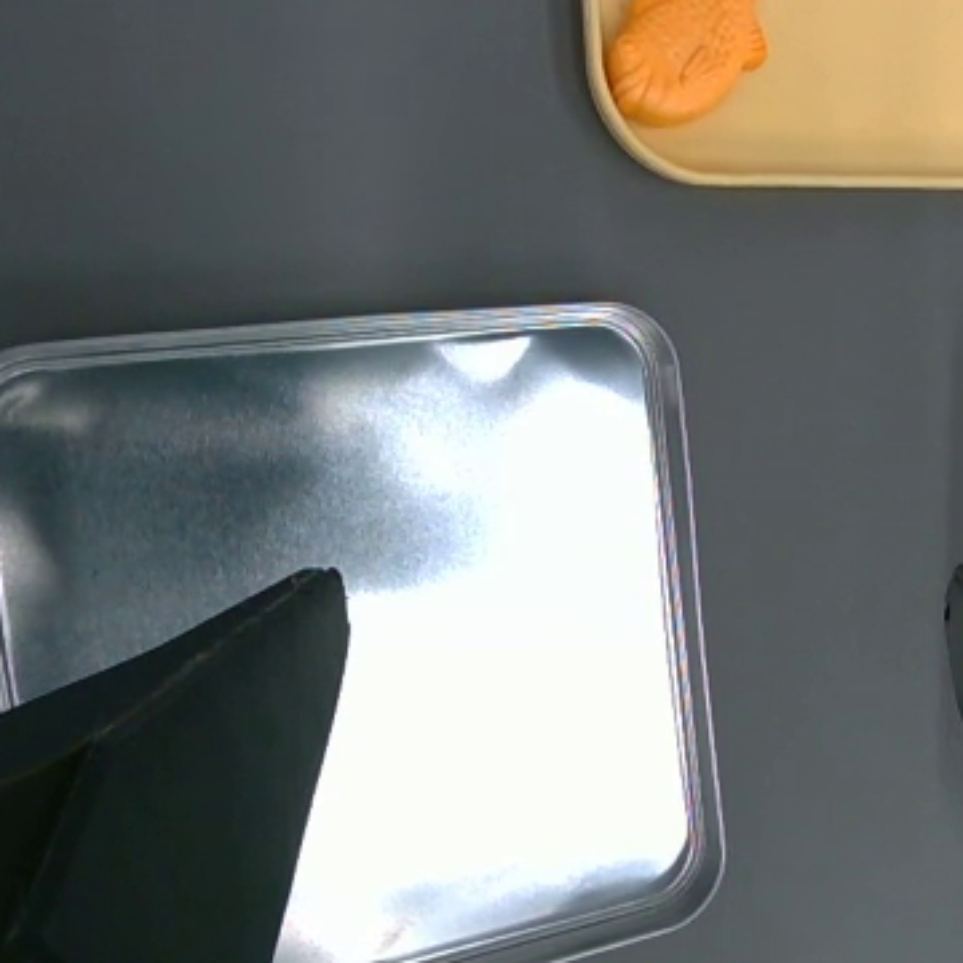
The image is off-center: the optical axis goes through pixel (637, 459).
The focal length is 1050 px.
Input: Find x, y, z, in cm, such that the orange fish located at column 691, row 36 is at the fingertip point plus (x, y, z) along the camera axes x forward, y right, z up.
Output: 13.8, 1.4, 13.6
